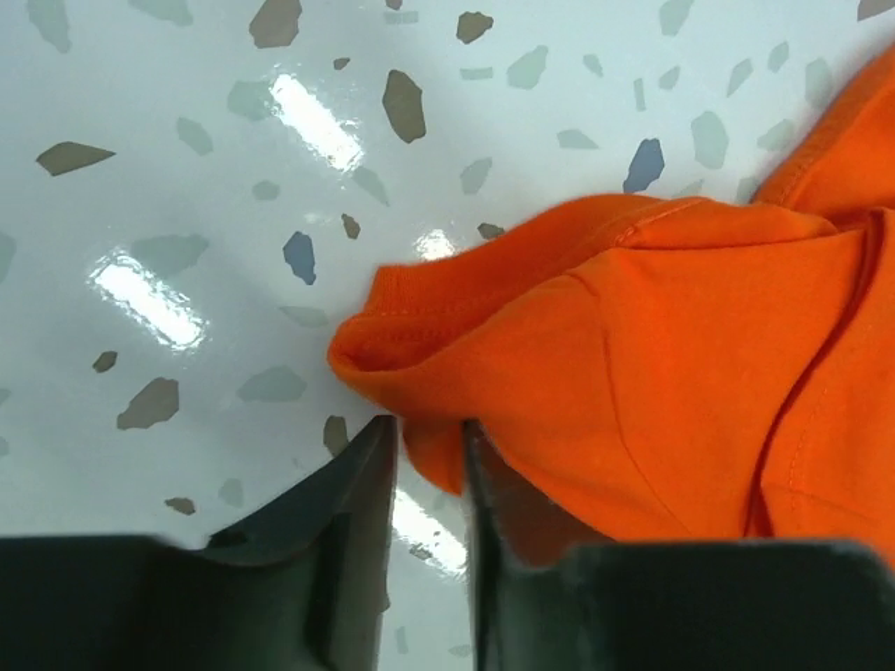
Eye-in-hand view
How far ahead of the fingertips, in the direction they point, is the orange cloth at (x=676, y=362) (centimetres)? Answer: Approx. 2.9cm.
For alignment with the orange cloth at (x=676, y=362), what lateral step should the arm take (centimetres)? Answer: Close to 7.9cm to the right.
